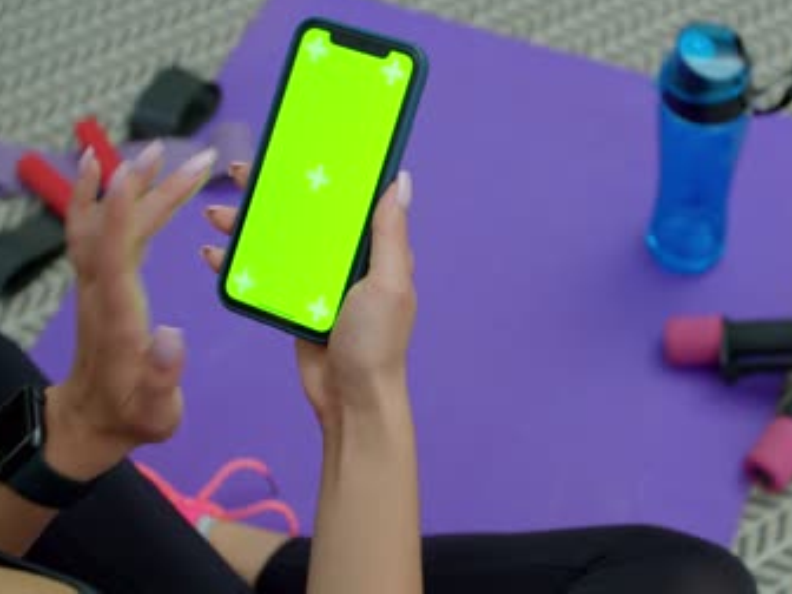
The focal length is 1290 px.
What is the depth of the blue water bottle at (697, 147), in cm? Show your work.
Edge pixels: (708, 23), (689, 274)
True size: about 23.0 cm
Size in pixels = sqrt((708 - 689)^2 + (274 - 23)^2) = 252 px
Distance from the camera = focal length * true size / size in pixels = 1290 * 23.0 / 252 = 117.7 cm
